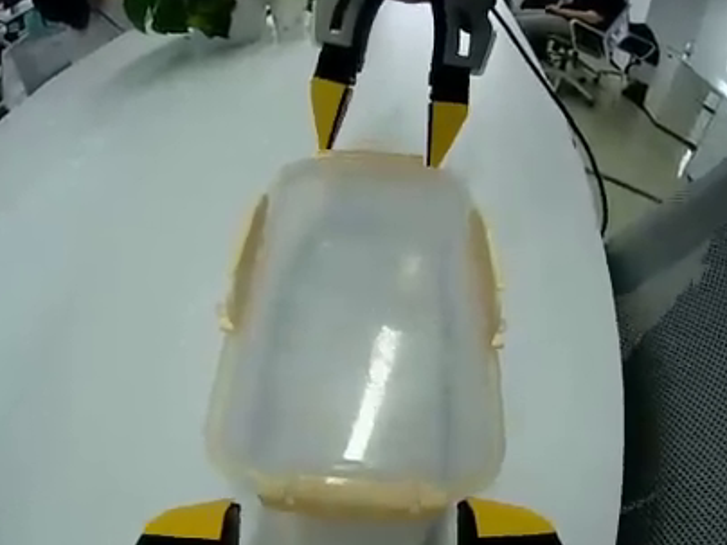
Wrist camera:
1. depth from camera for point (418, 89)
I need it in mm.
I'd estimate 446mm.
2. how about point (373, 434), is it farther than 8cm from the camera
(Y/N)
Y.
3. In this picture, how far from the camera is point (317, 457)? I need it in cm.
Depth: 16.3cm.
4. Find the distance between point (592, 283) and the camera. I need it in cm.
About 25.8cm from the camera.
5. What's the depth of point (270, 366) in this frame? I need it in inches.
Somewhere near 7.8in.
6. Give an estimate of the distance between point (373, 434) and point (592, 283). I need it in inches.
About 8.2in.
